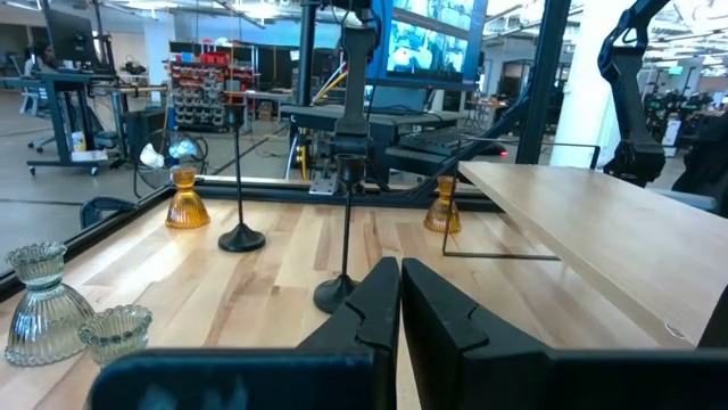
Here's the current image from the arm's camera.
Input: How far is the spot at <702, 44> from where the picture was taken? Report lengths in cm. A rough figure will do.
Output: 319 centimetres.
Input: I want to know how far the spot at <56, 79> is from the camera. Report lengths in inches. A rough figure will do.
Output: 116 inches.
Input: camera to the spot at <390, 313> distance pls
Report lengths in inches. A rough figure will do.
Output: 3 inches.
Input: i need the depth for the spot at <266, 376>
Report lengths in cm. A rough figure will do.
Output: 4 centimetres.
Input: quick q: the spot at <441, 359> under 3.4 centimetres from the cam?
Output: No.
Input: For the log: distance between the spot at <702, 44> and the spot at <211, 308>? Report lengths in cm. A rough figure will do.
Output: 445 centimetres.
